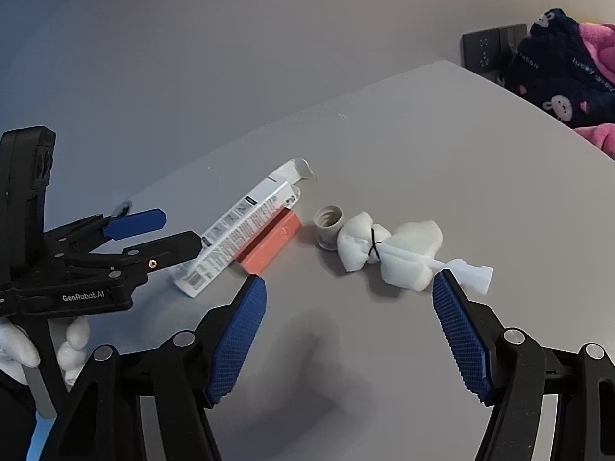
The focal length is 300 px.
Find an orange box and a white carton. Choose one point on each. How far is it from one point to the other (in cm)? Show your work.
Orange box: pixel (256, 255), depth ≈ 23.7 cm
White carton: pixel (251, 213), depth ≈ 26.1 cm
Gap in the image plane ≈ 3.6 cm
Depth gap = 26.1 − 23.7 = 2.4 cm
Total distance = √(gap in the image plane² + depth gap²) = √(3.6² + 2.4²) = 4.3 cm
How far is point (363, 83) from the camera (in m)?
0.434
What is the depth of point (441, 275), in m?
0.111
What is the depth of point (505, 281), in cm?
18.7
